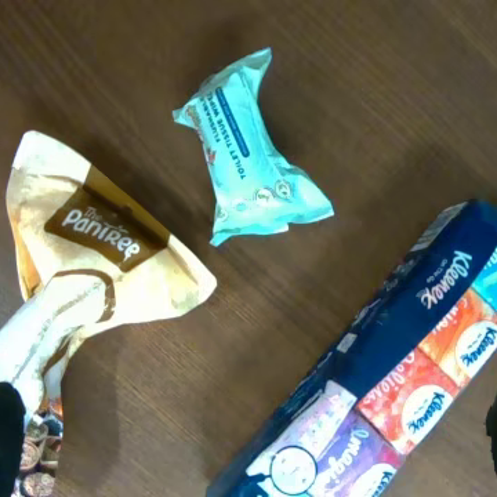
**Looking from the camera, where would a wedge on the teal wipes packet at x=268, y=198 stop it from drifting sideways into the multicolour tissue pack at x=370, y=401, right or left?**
right

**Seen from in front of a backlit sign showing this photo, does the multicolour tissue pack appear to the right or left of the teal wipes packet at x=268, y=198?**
right

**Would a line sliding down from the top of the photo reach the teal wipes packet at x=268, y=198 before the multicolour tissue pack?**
yes

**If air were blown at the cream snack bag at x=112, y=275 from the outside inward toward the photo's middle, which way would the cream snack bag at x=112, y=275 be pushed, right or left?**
right

